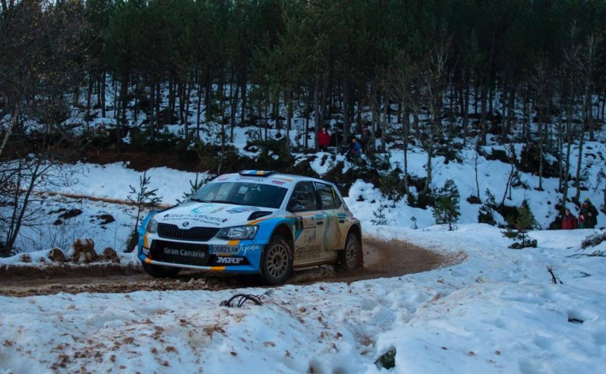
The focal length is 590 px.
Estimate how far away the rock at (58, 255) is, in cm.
932.8
